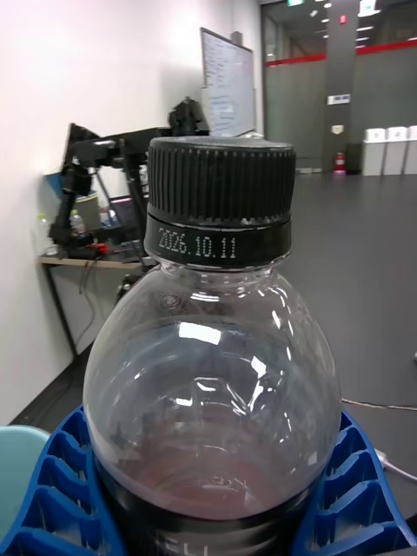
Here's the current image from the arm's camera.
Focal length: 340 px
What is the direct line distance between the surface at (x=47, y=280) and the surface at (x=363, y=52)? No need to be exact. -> 5.9 meters.
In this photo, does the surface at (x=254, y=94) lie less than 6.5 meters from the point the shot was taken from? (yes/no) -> Yes.
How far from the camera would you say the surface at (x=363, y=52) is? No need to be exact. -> 5.2 meters.
